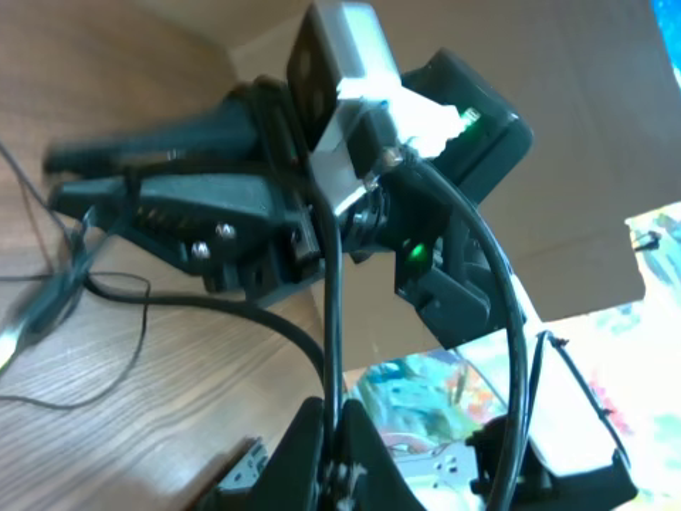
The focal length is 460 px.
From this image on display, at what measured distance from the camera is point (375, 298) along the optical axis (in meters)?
1.01

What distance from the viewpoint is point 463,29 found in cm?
85.1

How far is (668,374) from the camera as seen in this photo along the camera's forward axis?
2.25 meters

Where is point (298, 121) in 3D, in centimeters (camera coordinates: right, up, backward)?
(-1.9, 5.9, -20.3)

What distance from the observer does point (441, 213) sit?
27.4 cm

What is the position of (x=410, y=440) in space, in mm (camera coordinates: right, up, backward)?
(394, -1042, -2583)

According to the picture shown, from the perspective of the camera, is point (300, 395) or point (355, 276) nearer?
point (300, 395)

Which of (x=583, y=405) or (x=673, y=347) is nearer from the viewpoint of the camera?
(x=583, y=405)

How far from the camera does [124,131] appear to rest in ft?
2.13

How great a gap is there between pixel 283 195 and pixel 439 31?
0.81 metres

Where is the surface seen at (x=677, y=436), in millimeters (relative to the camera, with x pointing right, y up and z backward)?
(1671, -897, -2266)

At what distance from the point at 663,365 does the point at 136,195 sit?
2735 millimetres

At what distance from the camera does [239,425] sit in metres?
0.69

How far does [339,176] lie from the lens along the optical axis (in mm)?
205

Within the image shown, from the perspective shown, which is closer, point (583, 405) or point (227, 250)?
point (227, 250)

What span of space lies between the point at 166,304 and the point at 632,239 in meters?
0.78

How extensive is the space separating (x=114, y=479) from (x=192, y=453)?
0.12 meters

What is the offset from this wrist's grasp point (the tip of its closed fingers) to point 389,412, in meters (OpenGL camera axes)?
(0.282, -0.866, -2.545)

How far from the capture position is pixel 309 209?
0.635ft

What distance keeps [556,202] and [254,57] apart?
27.48 inches

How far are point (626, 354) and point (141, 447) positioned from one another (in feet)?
8.03

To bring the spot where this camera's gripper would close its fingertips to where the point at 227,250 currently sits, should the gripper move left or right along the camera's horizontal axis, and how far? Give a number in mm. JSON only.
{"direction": "left", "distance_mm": 49}

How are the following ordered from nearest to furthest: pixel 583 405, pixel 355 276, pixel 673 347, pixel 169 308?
pixel 583 405, pixel 169 308, pixel 355 276, pixel 673 347

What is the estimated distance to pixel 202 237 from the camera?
19.8 cm

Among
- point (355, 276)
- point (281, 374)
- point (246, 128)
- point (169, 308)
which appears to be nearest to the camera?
point (246, 128)

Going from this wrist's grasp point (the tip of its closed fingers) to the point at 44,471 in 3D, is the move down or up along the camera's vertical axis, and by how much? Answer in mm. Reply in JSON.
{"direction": "down", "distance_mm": 166}

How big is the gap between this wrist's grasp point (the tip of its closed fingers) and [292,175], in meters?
0.12
